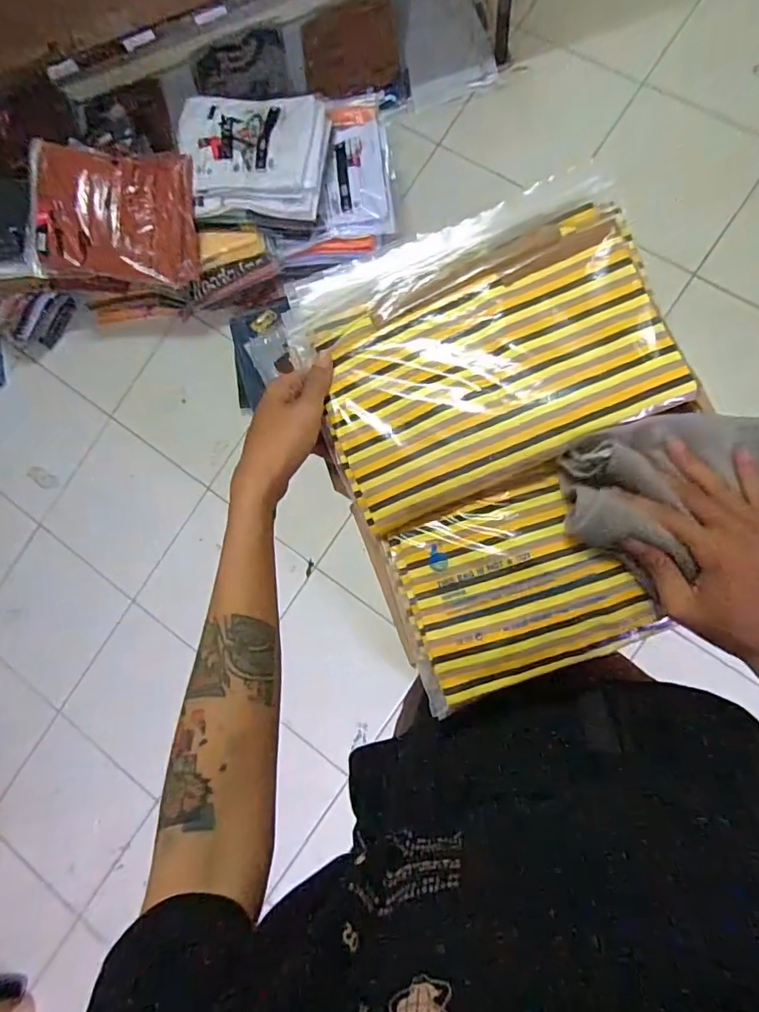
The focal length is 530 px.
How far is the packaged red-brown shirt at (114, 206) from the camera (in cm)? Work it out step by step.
Endpoints: (30, 215), (194, 215)
Real span ≈ 40.5 cm
Span in the image = 194 − 30 = 164 px
Depth = focal length × real span ÷ span in the image = 530 × 40.5 ÷ 164 = 130.9 cm
